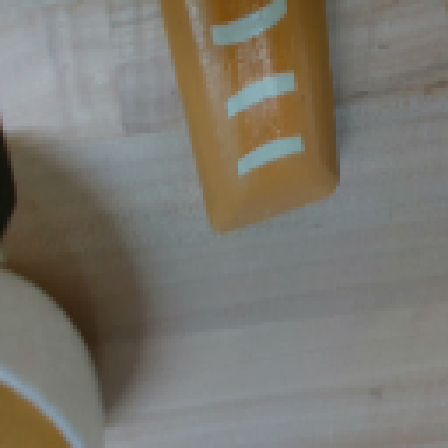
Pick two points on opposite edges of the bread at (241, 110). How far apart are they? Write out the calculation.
Real span ≈ 4.4 cm
Edges: (188, 116), (331, 100)
Span in pixels = √((331 − 188)² + (116 − 100)²) = 144 px
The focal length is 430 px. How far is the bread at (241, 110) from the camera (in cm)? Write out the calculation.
Distance = focal length × real span / span in pixels = 430 × 4.4 / 144 = 13.1 cm
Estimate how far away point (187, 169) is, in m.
0.158
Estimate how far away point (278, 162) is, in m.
0.132
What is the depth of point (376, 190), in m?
0.162
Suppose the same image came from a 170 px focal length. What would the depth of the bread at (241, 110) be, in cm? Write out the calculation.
Distance = focal length × real span / span in pixels = 170 × 4.4 / 144 = 5.2 cm
